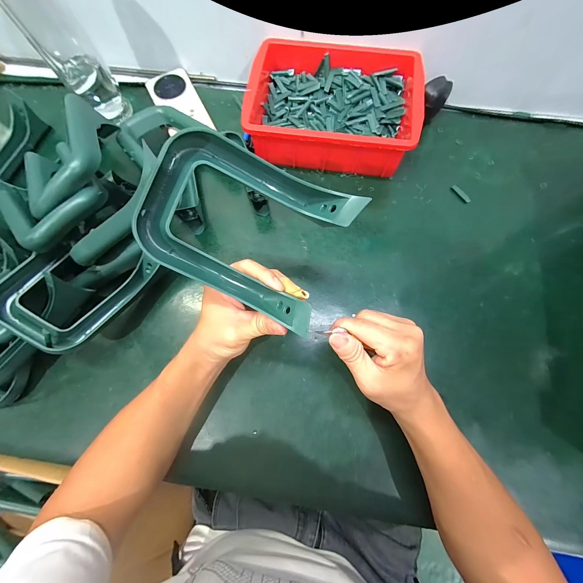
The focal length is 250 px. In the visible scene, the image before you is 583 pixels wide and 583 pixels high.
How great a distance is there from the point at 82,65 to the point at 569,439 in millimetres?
831

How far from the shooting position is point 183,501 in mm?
411

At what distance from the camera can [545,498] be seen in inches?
11.03

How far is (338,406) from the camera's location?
0.31m

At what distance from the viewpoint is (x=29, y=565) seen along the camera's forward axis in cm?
17.8

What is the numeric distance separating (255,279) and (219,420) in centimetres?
19.7

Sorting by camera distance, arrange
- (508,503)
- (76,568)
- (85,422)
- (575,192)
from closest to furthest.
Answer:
(76,568), (508,503), (85,422), (575,192)

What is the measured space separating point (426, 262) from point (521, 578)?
1.044 feet

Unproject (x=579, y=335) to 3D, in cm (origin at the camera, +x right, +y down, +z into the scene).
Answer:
(37.5, 5.7, 32.7)

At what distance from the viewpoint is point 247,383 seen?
0.32m

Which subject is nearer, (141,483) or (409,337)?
(409,337)

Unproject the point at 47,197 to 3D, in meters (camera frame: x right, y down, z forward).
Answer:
(-0.268, -0.103, 0.275)

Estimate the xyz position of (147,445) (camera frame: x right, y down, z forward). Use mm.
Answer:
(-141, 150, 246)

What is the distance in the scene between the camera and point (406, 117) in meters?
0.37

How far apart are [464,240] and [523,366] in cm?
18.3

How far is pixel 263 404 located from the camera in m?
0.31

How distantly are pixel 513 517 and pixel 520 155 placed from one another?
49.1 centimetres

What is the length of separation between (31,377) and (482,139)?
0.75 m

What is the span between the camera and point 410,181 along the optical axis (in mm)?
400

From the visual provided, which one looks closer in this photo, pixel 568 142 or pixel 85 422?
pixel 85 422

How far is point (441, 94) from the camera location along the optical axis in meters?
0.38

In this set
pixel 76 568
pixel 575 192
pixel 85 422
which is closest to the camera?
pixel 76 568

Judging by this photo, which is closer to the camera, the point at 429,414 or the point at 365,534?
the point at 429,414
